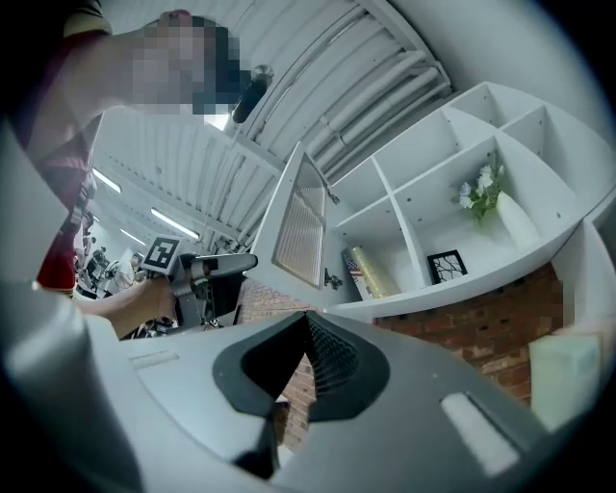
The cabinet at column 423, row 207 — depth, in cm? 43.3
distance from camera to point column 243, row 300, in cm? 209.7
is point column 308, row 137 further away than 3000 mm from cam no
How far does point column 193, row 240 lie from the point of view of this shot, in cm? 349.0
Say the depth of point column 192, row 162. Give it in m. 1.627
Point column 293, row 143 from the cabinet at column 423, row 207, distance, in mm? 1543
